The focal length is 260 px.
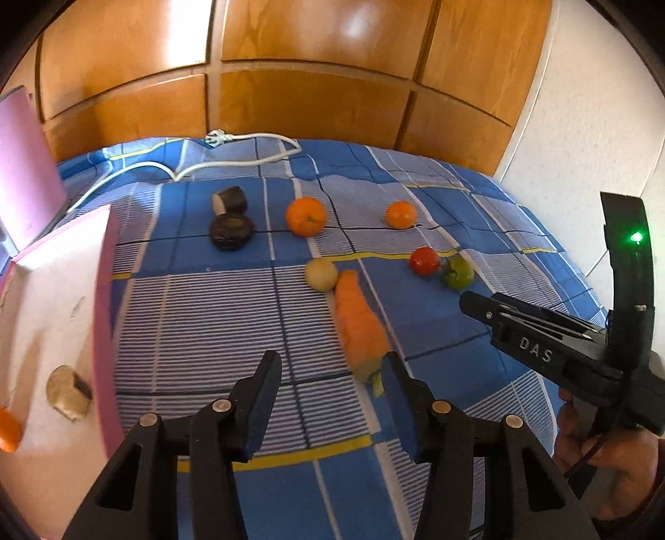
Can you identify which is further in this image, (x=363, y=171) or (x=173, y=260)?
(x=363, y=171)

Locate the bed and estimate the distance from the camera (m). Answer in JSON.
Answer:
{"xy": [437, 332], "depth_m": 0.192}

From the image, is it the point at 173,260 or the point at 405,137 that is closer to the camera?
the point at 173,260

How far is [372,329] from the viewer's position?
6.29 inches

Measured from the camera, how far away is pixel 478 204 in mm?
391

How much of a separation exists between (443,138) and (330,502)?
0.679 meters

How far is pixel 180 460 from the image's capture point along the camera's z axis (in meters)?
0.102

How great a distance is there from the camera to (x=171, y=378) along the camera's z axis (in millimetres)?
133

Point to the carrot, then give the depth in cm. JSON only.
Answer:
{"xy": [358, 328], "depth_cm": 16.1}

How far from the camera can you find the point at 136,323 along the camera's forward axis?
152 mm

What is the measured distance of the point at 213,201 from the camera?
9.33 inches

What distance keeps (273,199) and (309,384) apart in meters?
0.213

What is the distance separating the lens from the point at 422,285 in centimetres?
22.7

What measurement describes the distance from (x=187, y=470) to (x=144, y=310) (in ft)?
0.405

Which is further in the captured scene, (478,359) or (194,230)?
(194,230)

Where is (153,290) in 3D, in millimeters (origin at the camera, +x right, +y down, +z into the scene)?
(-146, 1, 175)

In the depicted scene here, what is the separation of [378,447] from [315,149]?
42.2 centimetres

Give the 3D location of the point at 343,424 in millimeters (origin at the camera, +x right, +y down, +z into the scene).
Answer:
(8, 81, 138)

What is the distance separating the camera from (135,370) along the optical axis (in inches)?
5.06
